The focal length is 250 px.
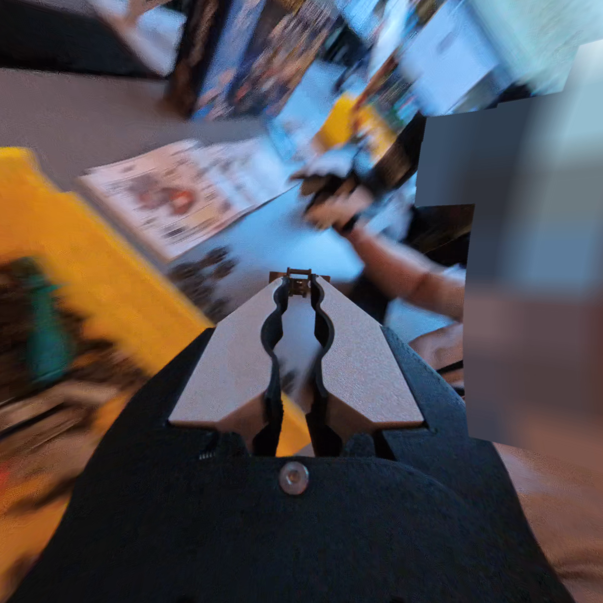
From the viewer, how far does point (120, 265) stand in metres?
0.174

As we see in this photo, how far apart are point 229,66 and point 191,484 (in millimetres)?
541

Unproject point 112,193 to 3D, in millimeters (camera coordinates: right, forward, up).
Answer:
(-215, 287, 123)

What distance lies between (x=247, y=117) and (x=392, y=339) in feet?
2.112

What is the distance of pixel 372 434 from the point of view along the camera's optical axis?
6.2 centimetres

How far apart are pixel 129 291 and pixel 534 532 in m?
0.456

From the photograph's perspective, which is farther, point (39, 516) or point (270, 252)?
point (270, 252)

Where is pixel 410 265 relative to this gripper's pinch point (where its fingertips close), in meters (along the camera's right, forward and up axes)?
(0.224, 0.364, 0.059)

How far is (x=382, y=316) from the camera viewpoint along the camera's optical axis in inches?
20.30

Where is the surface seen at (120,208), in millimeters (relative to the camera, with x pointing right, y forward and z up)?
(-205, 286, 106)

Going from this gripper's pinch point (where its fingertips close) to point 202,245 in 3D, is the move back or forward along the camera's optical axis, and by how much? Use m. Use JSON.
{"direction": "forward", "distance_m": 0.183}

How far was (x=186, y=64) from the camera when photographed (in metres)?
0.379

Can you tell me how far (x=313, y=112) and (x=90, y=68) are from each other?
0.672 m

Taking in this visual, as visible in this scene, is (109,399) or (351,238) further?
(351,238)

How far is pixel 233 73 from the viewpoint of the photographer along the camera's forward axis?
16.39 inches

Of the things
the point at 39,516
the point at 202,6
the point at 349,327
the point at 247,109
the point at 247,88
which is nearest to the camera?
the point at 349,327

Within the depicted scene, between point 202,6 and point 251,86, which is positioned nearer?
point 202,6

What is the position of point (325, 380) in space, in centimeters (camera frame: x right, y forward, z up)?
(0.7, 7.5, -2.3)

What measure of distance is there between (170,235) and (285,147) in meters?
0.427

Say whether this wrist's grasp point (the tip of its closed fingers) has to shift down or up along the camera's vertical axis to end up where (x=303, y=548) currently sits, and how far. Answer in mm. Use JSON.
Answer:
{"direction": "down", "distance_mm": 55}

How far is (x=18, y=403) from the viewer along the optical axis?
0.539 feet

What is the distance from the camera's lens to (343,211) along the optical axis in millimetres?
283

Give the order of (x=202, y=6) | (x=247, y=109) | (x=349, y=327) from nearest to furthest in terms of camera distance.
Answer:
1. (x=349, y=327)
2. (x=202, y=6)
3. (x=247, y=109)

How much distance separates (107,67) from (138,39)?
0.421 feet

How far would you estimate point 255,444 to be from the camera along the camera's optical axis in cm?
22.7

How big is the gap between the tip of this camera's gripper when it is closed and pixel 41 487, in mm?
217

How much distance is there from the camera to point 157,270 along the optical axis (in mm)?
282
